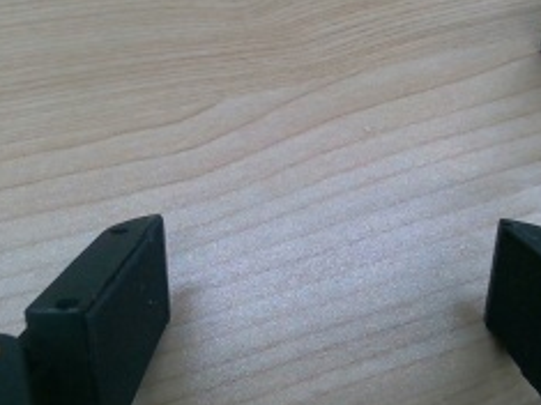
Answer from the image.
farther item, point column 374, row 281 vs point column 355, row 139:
point column 355, row 139
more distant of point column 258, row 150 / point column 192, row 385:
point column 258, row 150
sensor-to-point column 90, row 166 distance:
126 millimeters
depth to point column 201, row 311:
107 millimeters
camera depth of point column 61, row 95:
138 millimeters
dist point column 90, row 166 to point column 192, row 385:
61 millimeters
